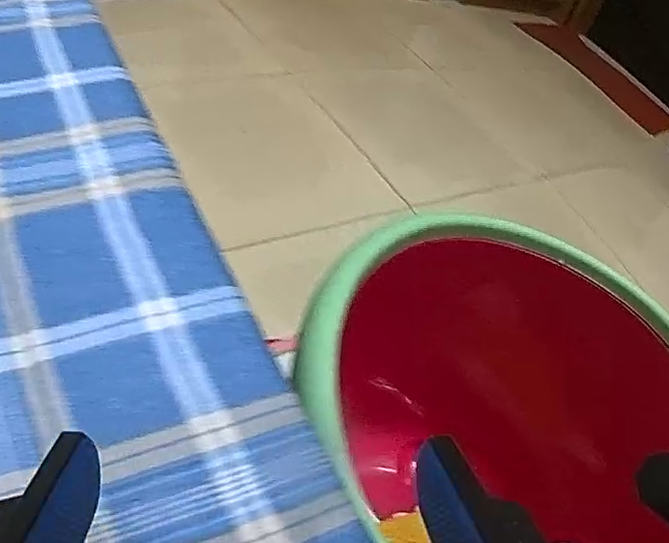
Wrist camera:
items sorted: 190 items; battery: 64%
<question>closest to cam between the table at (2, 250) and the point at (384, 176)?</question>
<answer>The table at (2, 250).</answer>
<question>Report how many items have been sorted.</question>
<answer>190 items</answer>
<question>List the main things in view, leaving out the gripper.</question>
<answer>cloth-covered surface, round container, tiled floor</answer>
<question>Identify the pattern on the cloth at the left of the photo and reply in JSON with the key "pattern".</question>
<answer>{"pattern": "plaid"}</answer>
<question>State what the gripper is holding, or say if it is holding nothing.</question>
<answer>nothing</answer>
